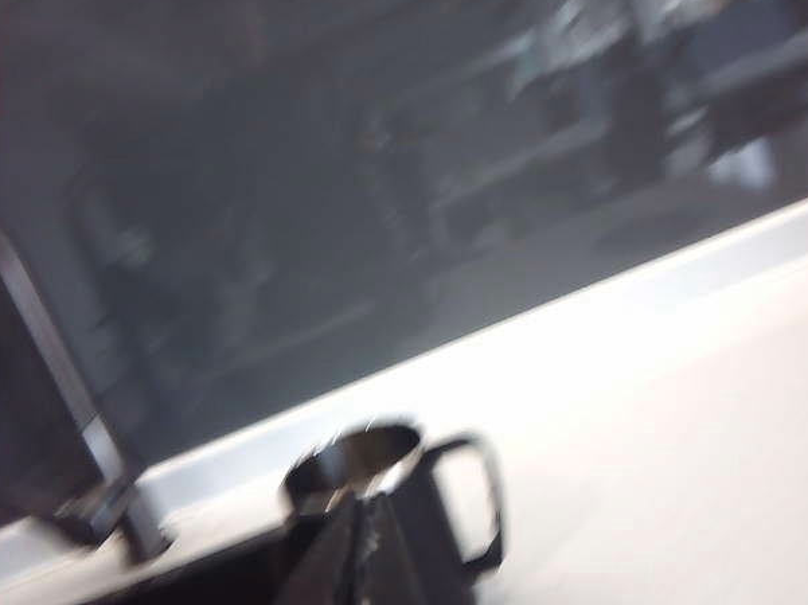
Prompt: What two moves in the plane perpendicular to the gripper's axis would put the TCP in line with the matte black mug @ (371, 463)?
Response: 0.028 m to the left; 0.211 m down.

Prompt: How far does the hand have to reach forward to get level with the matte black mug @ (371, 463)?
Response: 0.199 m.

